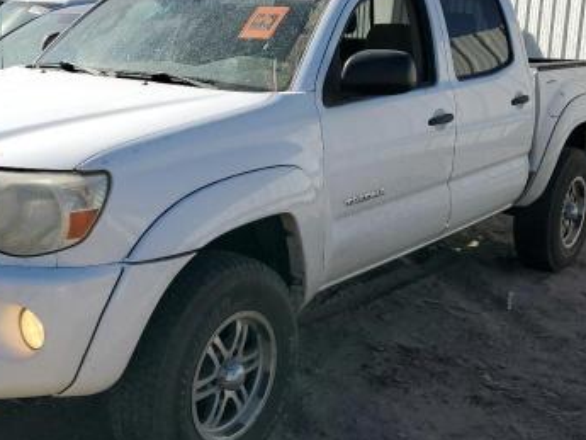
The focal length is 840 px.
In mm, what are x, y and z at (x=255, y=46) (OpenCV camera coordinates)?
(-161, -740, 3594)

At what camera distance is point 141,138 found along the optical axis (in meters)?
2.72

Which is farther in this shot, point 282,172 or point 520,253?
point 520,253

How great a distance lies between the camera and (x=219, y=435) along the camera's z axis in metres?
3.13

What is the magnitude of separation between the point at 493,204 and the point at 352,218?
1.63 meters

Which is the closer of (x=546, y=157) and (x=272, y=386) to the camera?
(x=272, y=386)

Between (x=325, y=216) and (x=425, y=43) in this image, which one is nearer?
(x=325, y=216)

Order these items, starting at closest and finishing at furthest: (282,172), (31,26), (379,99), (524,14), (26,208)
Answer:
1. (26,208)
2. (282,172)
3. (379,99)
4. (31,26)
5. (524,14)

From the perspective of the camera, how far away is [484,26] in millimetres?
4967

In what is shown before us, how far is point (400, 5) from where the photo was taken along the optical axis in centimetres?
436

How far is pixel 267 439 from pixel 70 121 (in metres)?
1.51

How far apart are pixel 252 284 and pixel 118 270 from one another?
2.04 ft

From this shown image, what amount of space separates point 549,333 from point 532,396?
86 centimetres

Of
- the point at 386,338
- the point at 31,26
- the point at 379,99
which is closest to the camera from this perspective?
the point at 379,99

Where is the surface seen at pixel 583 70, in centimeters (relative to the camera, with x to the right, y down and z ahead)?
(193, -101, 591)

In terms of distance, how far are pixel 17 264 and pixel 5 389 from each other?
39 cm

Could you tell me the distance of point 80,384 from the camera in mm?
2585

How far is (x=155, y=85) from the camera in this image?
3410mm

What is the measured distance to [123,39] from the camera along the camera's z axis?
13.1 feet

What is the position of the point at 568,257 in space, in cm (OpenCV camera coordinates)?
(188, 26, 610)

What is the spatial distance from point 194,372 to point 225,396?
1.19ft

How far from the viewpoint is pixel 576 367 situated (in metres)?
4.49

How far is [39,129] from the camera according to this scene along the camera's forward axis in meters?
2.73
